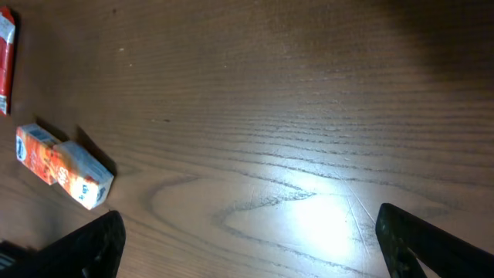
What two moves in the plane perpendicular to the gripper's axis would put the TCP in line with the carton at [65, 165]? left: 204 millimetres, then down: 75 millimetres
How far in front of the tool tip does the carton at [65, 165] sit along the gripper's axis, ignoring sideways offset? 171 millimetres
